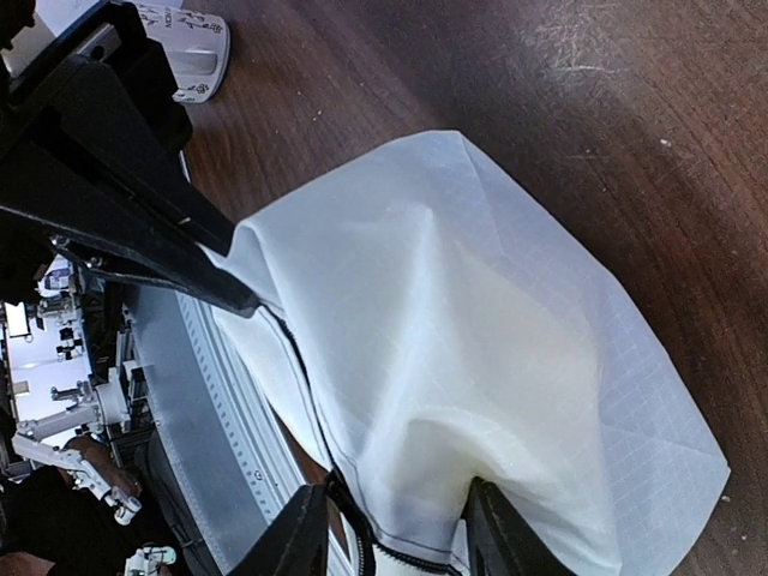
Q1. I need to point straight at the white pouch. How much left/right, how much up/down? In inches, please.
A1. Right 0.6 inches / up 1.6 inches

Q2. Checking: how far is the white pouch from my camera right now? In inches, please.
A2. 3.4 inches

